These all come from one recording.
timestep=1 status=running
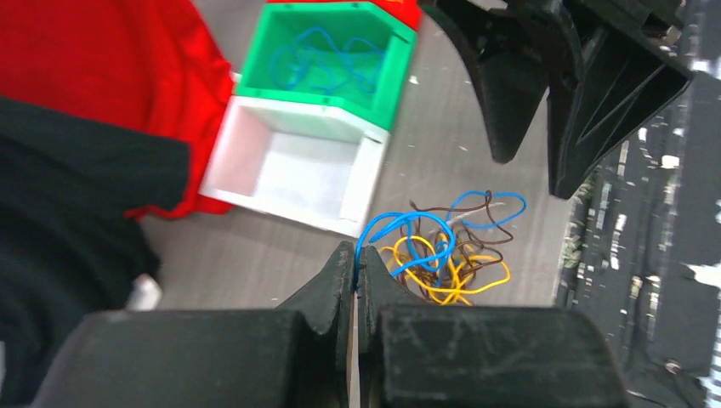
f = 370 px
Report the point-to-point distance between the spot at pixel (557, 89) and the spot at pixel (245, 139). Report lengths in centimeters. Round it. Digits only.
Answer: 36
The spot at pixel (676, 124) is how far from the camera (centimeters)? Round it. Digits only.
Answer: 33
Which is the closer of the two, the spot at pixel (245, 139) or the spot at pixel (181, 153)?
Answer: spot at pixel (181, 153)
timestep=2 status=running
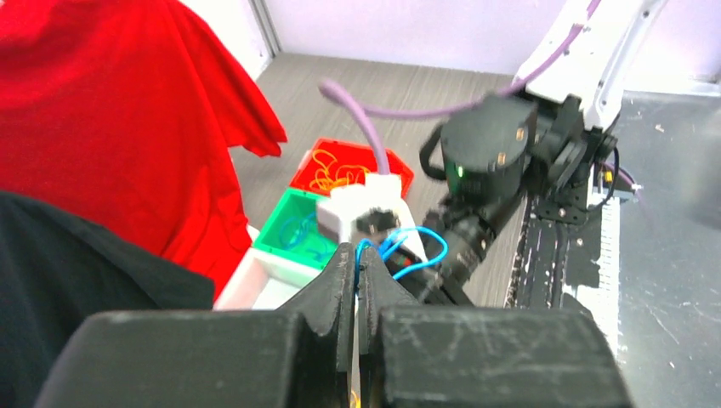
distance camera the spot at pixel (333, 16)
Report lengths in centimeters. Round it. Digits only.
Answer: 89
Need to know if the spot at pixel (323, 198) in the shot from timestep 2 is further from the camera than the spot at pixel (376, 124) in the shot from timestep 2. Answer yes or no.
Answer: no
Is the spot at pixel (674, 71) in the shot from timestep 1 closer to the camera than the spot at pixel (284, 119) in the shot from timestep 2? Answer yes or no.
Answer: yes
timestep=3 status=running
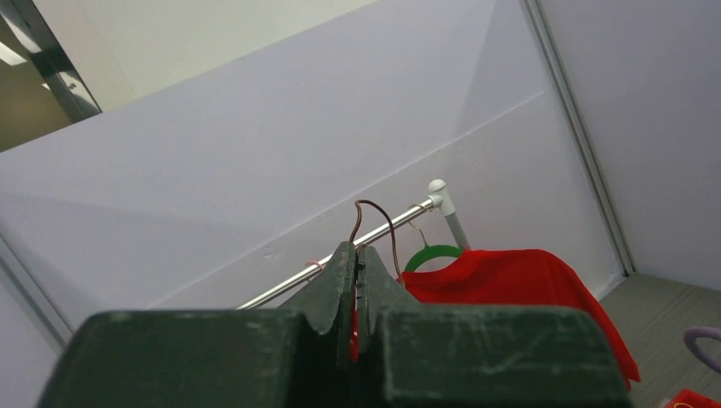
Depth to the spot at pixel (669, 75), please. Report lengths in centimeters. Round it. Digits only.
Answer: 74
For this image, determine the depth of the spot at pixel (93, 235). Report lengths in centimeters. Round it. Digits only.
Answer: 66
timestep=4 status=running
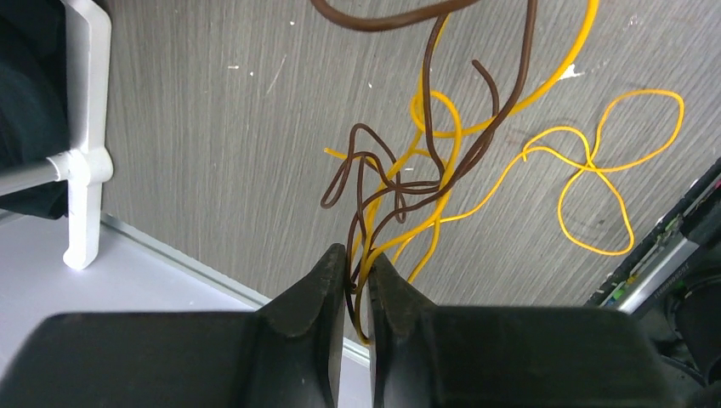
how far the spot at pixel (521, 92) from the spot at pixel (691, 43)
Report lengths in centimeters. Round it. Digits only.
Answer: 9
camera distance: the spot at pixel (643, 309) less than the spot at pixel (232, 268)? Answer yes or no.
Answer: yes
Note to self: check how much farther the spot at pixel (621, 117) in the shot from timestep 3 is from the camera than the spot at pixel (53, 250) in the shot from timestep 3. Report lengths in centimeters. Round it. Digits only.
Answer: 23
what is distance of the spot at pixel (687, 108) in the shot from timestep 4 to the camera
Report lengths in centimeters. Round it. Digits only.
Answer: 21
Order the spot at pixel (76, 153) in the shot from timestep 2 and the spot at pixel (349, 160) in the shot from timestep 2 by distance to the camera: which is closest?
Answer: spot at pixel (76, 153) in the shot from timestep 2
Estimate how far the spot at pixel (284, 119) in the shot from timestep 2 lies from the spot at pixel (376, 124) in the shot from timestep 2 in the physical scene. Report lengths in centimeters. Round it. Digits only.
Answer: 22
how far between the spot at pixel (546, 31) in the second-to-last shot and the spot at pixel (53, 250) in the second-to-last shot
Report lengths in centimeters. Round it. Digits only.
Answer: 117
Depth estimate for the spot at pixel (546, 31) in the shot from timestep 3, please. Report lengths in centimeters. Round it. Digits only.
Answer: 92
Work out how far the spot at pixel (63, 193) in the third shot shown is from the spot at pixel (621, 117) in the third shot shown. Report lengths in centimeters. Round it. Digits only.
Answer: 118
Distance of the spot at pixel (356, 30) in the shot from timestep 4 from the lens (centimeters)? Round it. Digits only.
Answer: 25
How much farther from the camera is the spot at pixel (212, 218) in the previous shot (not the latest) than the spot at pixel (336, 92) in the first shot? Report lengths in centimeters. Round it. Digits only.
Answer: 25
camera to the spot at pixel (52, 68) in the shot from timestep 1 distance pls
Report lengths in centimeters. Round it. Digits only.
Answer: 41
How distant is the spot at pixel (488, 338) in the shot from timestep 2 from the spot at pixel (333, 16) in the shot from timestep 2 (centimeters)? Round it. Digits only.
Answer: 98
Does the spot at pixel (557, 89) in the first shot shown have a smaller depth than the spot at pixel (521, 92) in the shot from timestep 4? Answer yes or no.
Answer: yes
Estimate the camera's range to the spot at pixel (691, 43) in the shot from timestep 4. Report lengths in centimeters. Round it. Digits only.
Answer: 20
